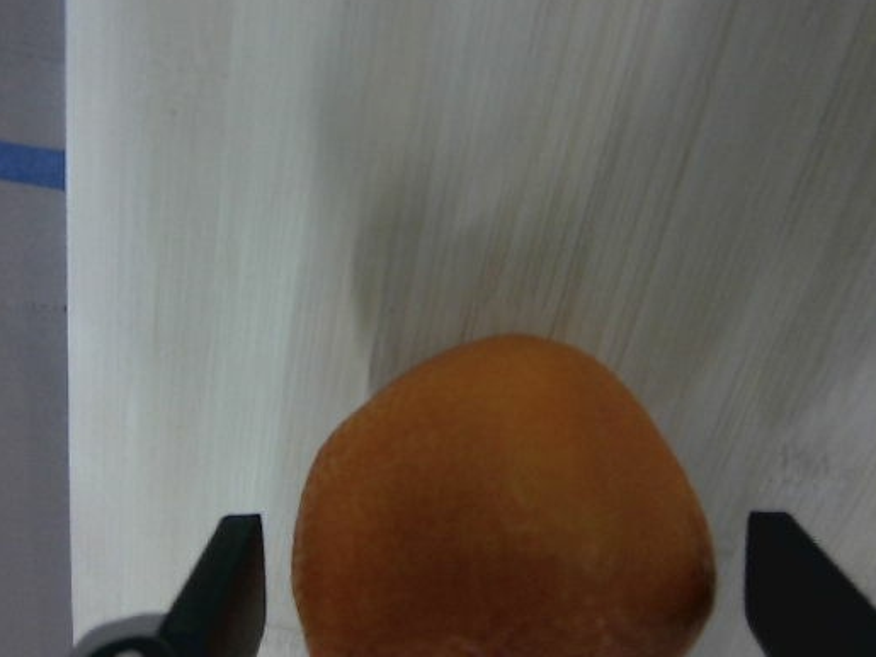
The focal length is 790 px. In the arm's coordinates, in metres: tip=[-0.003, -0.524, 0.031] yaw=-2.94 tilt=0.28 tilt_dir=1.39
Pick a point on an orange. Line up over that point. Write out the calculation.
Orange: pixel (502, 508)
Spot straight below the gripper: (502, 447)
Offset right in the image ≈ 0.001 m
Offset up in the image ≈ 0.030 m, after correcting for the viewing angle (in raw pixels, the point is below the landing spot)
Image right, in the arm's axes = (cos(yaw), sin(yaw)) = (cos(-2.94), sin(-2.94)) = (-0.980, -0.200)
Image up, in the arm's axes = (-sin(yaw), cos(yaw)) = (0.200, -0.980)
Move = offset right × image right + offset up × image up = 0.001 × (-0.980, -0.200) + 0.030 × (0.200, -0.980) = (0.005, -0.030) m
Target = tip + move = (-0.003, -0.524) + (0.005, -0.030) = (0.002, -0.554) m
Length of the move = √(0.005² + (-0.030)²) = 0.030 m
Already lined up (within 0.02 m)? 0.030 ≥ 0.02, so no
